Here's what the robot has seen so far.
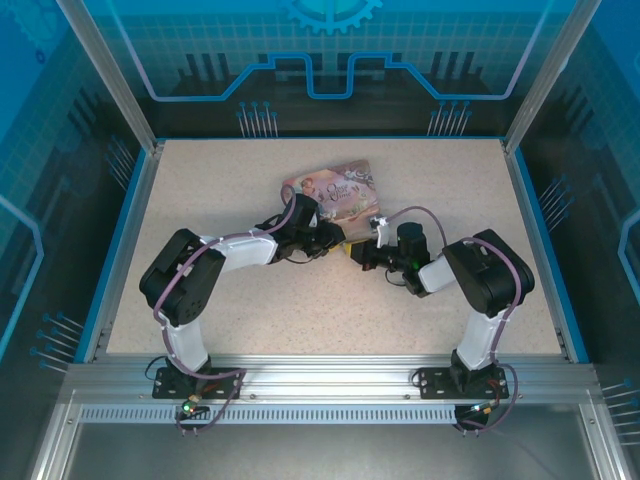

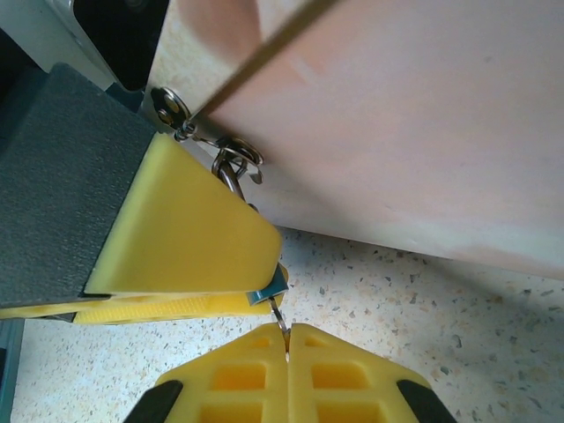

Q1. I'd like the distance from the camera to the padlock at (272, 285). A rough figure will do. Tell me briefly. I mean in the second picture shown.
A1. Somewhere near 3 inches.

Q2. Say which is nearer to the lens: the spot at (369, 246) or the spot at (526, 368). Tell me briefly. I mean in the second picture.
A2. The spot at (526, 368), I think.

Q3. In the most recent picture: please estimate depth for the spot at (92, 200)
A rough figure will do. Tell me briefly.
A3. I'd estimate 3 inches.

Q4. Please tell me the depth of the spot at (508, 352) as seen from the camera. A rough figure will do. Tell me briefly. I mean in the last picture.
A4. Around 4 inches.

